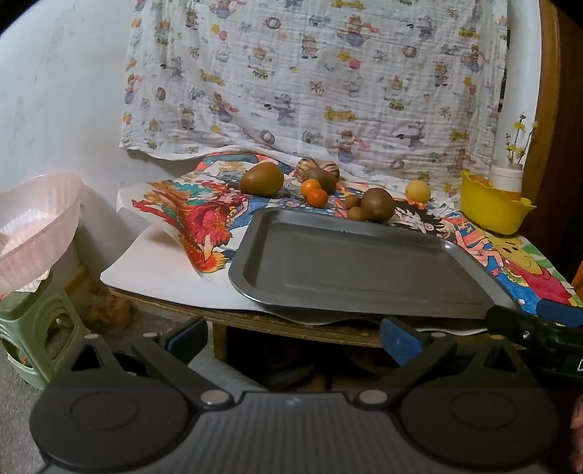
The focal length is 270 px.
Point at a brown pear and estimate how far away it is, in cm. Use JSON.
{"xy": [262, 179], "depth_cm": 40.3}
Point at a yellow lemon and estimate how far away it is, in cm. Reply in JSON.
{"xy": [418, 191], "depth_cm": 53.1}
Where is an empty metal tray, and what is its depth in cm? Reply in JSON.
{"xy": [364, 269], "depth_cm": 27.8}
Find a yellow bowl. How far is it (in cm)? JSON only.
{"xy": [492, 208], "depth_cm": 45.9}
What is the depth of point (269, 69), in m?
0.50
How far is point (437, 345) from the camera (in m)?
0.08
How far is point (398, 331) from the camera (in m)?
0.11
